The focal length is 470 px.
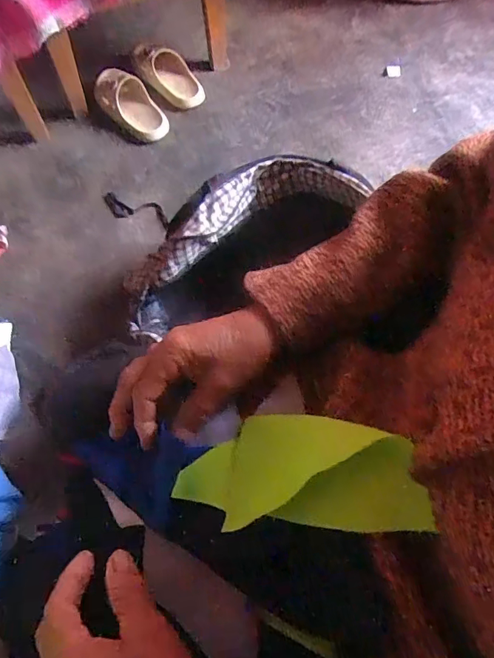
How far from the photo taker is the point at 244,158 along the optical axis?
1.022 metres

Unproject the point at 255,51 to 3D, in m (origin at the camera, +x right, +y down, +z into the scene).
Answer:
(0.019, -0.624, 1.053)

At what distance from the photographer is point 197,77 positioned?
1028mm

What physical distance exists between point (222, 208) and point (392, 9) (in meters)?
0.835

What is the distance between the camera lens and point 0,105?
873mm

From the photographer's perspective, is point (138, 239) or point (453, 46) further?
point (453, 46)

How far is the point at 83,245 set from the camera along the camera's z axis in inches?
36.43

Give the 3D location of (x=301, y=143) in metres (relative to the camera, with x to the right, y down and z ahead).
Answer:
(0.119, -0.405, 1.025)

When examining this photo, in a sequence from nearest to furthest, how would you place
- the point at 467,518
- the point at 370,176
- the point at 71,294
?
the point at 467,518 < the point at 71,294 < the point at 370,176

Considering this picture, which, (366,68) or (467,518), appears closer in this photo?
(467,518)

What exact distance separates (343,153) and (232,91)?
311 mm

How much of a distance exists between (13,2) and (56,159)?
0.353 m

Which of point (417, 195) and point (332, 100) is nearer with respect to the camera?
point (417, 195)

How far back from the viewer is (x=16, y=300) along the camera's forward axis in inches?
34.37

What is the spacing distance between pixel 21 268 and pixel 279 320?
2.351ft

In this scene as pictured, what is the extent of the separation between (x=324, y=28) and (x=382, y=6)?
17.4 centimetres

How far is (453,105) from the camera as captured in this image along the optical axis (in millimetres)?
1078

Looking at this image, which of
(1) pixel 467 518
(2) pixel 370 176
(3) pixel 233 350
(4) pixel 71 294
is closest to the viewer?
(1) pixel 467 518

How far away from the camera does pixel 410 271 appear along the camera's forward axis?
34.5cm

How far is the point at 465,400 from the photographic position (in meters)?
0.206

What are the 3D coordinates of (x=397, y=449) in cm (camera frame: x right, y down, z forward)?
(8.0, 6.5, 25.4)

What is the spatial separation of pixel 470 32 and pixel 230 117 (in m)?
0.669

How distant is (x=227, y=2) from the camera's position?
3.272 feet
